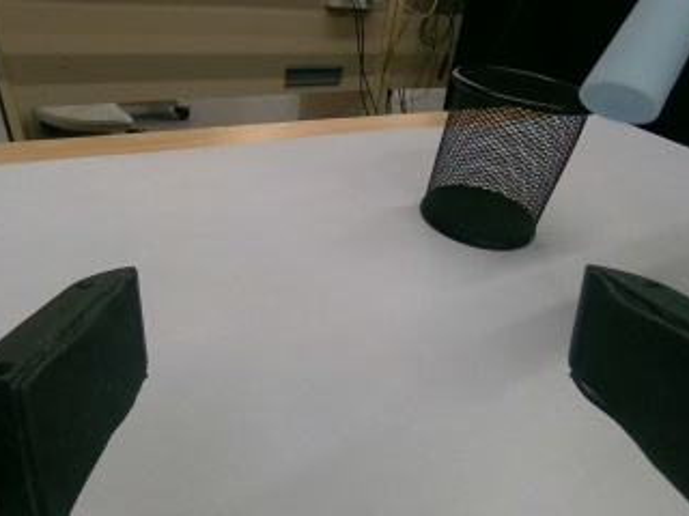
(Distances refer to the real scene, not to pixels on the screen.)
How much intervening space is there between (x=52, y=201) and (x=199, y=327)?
6.26 inches

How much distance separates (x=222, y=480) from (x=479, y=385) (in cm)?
12.0

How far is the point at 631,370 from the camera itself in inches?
3.22

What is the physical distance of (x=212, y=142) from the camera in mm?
447

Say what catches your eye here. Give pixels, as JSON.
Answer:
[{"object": "mesh cup", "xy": [502, 158]}]

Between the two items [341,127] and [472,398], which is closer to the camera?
[472,398]

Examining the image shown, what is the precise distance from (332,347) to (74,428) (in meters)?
0.163

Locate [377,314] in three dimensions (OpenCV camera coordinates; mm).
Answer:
(17, 30, 249)

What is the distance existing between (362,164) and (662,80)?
0.800ft

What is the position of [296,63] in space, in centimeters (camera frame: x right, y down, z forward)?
(-15.6, -62.1, 148.0)

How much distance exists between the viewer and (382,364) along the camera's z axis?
0.221 metres

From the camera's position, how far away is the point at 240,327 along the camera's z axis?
226 mm

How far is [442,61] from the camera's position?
1697 millimetres

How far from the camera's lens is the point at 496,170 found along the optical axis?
0.297 metres

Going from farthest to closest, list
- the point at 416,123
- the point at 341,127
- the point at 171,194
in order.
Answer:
the point at 416,123
the point at 341,127
the point at 171,194

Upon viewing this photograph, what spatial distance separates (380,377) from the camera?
0.703 ft

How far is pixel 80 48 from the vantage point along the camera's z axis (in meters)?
1.152

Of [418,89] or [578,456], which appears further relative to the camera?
[418,89]
